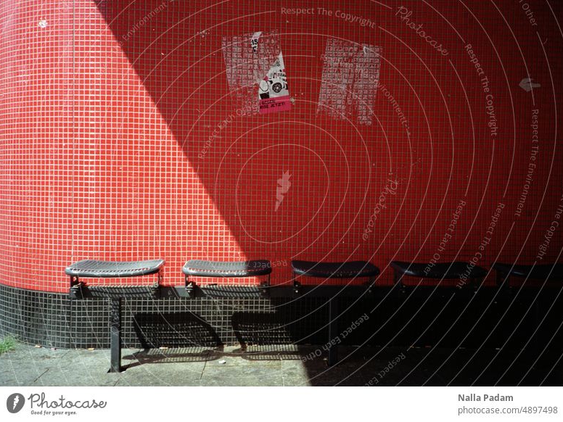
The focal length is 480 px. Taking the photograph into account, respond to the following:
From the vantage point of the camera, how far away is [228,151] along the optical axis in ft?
14.8

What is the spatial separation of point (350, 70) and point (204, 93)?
139 cm

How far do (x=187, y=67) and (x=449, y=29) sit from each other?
2.50 m

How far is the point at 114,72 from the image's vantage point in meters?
4.40

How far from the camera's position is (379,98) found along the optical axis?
4565 millimetres

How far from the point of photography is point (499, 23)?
15.0 ft

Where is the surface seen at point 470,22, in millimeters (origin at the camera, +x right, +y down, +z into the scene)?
(1797, -1791, 4556)

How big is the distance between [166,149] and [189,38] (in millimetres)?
1055

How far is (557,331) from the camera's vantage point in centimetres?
458

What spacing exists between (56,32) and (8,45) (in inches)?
21.5

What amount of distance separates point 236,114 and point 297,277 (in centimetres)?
166

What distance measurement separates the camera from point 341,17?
450 centimetres

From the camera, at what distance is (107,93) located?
4.41m

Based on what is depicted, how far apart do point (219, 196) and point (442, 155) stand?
217cm

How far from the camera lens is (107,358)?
14.0ft

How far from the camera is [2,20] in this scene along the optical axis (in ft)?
15.1

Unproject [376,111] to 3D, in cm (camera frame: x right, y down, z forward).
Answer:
(90, -95, 457)

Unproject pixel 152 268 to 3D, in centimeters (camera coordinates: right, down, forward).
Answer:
(-105, 47, 390)
